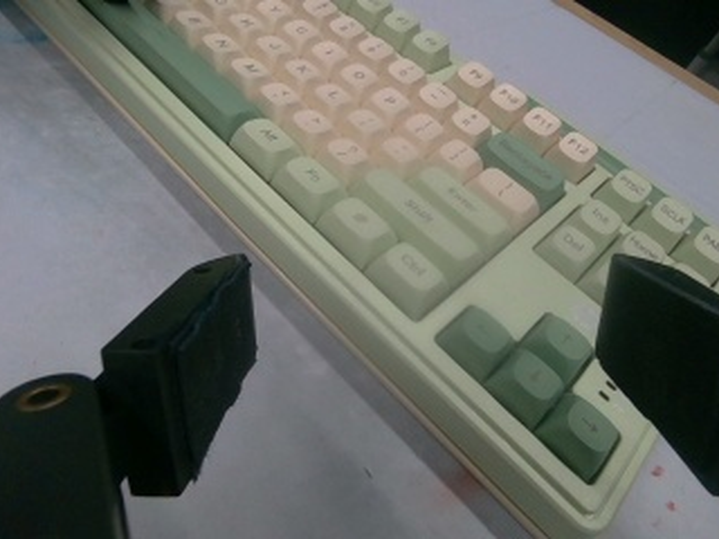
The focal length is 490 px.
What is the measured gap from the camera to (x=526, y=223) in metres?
0.18

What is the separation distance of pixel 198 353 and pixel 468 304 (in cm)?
9.9

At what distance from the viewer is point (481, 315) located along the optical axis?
0.480 feet

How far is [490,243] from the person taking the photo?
6.52 inches

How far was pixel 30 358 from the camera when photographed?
5.45 inches

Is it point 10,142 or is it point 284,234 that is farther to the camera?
point 10,142

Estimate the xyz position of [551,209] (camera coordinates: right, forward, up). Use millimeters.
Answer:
(75, 187, 23)

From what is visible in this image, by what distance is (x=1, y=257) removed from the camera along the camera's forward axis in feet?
0.51

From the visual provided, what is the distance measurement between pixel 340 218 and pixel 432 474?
83 millimetres

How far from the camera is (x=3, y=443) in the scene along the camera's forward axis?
5.8 centimetres

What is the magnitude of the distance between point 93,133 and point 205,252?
0.237ft

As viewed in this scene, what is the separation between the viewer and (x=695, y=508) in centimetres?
15.3

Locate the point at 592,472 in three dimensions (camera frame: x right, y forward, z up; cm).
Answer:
(6.2, 12.7, -5.5)

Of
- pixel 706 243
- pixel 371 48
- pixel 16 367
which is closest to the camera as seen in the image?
pixel 16 367

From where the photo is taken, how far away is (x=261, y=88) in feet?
0.62

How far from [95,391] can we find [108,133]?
0.530 ft

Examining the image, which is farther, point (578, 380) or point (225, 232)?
point (225, 232)
